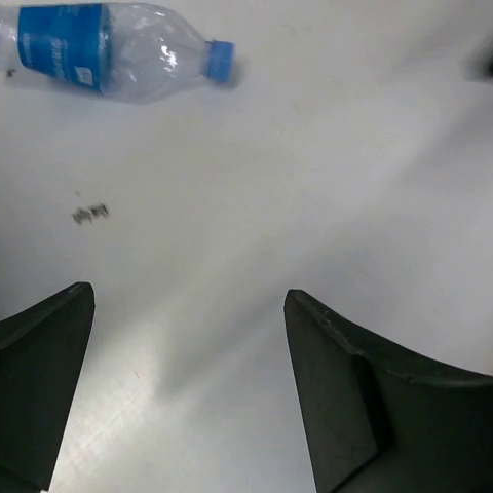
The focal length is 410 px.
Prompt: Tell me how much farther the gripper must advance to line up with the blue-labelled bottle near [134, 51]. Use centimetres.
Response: About 30.0 cm.

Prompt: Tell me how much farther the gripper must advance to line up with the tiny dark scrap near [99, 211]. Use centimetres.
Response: About 15.9 cm.

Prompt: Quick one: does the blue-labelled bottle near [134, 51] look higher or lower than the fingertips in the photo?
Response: Higher.

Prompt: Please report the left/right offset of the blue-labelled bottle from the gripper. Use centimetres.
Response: 6.2 cm to the left.

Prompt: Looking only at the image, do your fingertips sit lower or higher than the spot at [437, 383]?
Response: Higher.

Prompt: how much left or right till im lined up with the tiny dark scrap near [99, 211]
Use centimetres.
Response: 8.3 cm to the left.

